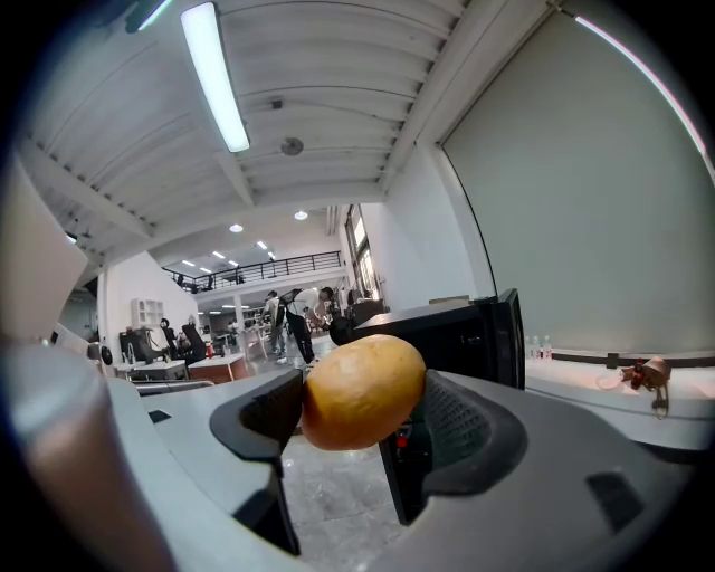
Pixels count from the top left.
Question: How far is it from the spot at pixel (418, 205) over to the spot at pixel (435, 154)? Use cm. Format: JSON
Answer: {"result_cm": 62}

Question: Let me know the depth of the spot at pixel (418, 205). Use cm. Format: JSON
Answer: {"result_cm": 190}

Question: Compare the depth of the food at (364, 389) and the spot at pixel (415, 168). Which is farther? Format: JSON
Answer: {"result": "spot at pixel (415, 168)"}

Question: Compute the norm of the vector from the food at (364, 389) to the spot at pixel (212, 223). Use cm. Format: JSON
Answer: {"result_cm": 311}

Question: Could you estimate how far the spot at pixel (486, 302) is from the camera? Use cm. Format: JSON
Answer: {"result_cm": 39}

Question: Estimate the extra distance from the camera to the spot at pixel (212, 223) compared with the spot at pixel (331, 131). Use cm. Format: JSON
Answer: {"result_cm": 47}

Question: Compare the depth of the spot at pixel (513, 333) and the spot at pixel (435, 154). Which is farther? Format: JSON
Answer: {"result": "spot at pixel (435, 154)"}

